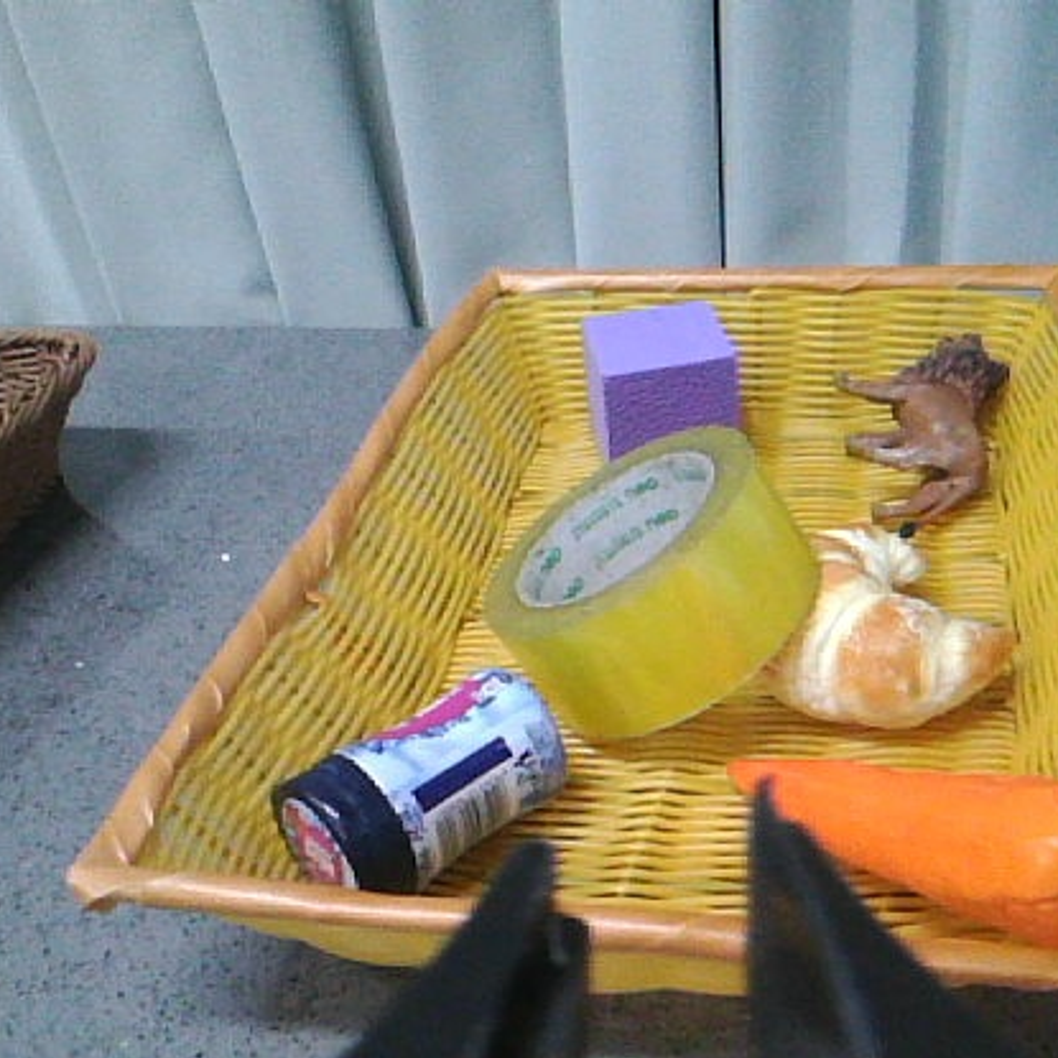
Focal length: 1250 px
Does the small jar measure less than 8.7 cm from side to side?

yes

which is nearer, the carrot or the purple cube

the carrot

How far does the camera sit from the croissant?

about 41.4 cm

